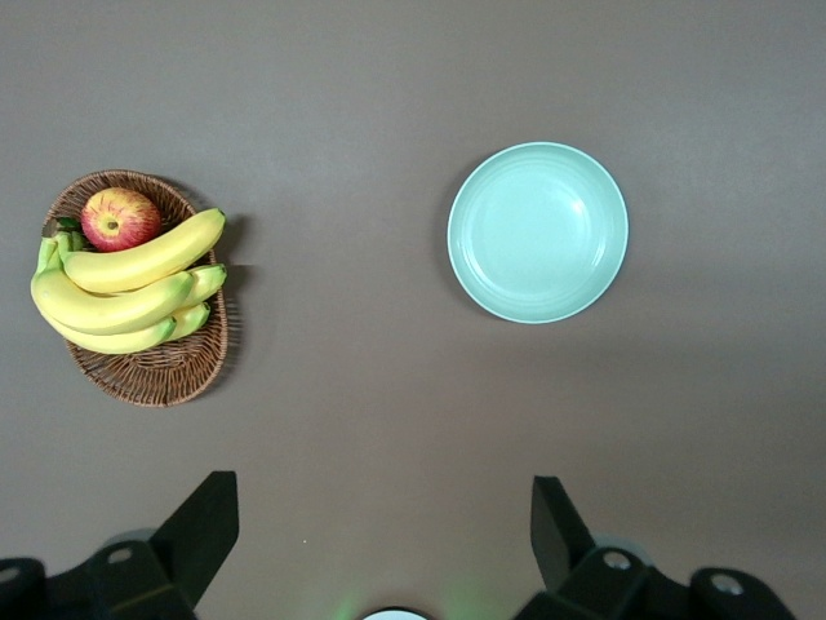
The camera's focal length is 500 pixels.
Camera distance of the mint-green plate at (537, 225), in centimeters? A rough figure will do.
57 cm.
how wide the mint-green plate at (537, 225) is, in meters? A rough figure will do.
0.20 m.
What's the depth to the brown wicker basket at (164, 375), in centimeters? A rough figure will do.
62 cm.
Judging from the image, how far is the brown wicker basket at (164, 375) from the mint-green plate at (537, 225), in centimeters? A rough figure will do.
49 cm.
